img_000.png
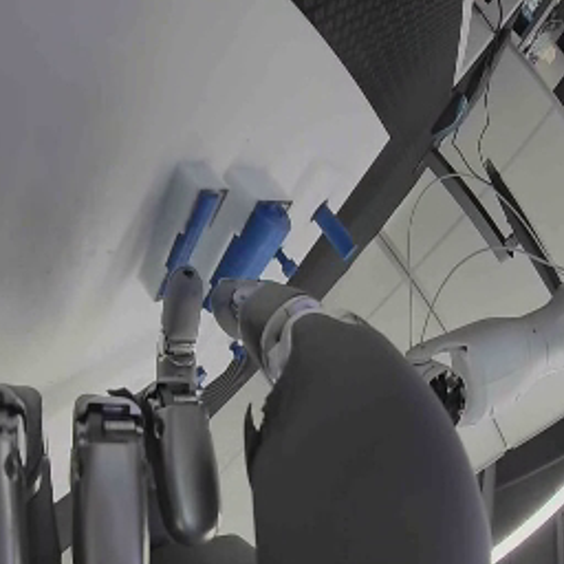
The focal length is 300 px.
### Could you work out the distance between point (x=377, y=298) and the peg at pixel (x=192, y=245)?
157.2 cm.

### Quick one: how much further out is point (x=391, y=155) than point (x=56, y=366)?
31.0 cm.

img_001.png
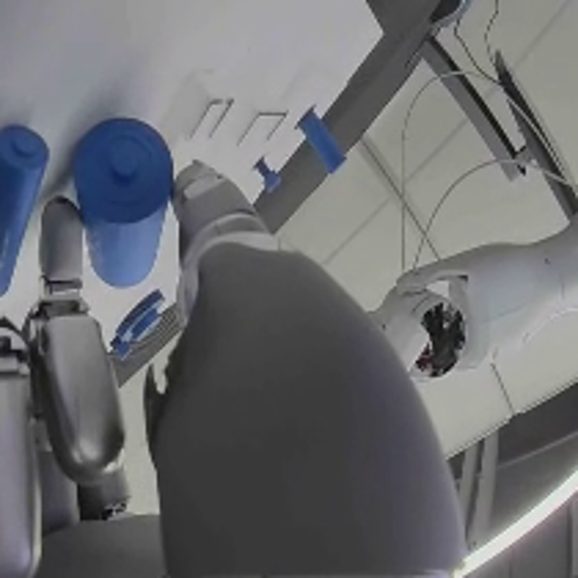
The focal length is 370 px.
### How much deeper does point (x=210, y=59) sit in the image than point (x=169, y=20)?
3.5 cm.

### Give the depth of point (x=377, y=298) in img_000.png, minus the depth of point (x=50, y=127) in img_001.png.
150.9 cm.

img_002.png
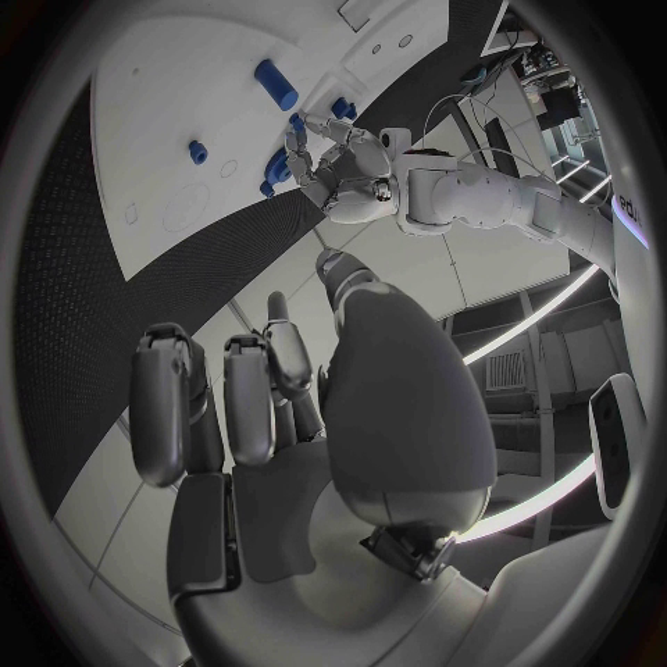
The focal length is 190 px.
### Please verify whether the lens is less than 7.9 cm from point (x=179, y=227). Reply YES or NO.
NO.

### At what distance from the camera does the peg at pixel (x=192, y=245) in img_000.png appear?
12.8 cm.

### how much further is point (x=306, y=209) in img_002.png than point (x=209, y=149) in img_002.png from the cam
52.6 cm.

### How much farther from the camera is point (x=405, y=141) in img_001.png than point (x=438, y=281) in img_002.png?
26.2 cm.

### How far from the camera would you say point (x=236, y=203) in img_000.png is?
13.7 cm.

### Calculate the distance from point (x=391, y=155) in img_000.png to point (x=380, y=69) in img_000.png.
23.7 cm.

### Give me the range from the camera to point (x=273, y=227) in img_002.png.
54.1 cm.

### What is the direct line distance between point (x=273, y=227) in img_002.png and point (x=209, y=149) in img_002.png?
43.7 cm.

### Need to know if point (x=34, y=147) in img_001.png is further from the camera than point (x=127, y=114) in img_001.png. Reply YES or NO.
NO.

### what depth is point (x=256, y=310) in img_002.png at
131.6 cm.

